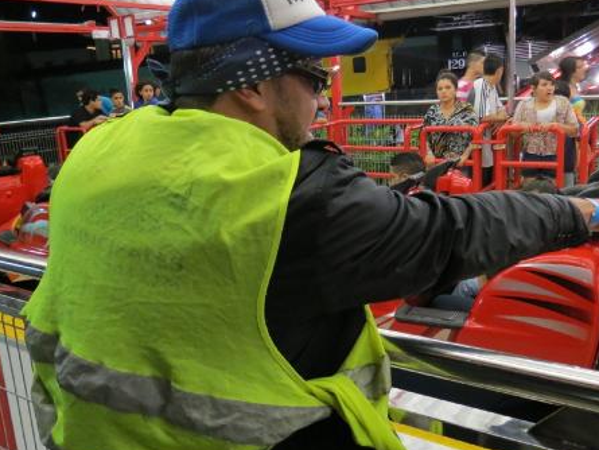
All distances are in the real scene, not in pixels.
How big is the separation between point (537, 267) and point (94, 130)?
2.10 m

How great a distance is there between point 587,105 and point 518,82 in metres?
5.19

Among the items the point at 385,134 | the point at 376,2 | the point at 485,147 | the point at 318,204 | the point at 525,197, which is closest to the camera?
the point at 318,204

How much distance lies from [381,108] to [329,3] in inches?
83.4

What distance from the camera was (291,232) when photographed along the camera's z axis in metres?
0.82

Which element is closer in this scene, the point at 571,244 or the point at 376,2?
the point at 571,244

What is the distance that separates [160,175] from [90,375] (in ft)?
0.97

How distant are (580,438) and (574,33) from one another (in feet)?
45.6

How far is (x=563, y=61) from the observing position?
654 cm

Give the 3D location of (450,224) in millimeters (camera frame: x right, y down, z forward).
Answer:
(220, -1, 893)

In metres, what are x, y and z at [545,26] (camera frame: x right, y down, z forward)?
(5.57, -4.49, 13.72)

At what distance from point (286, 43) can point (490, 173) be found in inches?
221

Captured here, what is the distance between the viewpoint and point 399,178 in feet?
12.4

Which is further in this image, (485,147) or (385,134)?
(385,134)

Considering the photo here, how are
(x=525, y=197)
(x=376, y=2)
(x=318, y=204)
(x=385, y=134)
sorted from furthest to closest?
(x=376, y=2), (x=385, y=134), (x=525, y=197), (x=318, y=204)

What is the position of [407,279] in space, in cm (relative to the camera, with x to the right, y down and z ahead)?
(15, 8, 87)

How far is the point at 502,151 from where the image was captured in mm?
5786

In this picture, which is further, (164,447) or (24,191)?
(24,191)

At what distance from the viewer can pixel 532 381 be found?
1051 mm

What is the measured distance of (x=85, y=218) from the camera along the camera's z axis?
3.00ft

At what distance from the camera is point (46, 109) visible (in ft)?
57.2

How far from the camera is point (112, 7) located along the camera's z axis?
41.2 feet

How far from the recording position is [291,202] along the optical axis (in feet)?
2.68
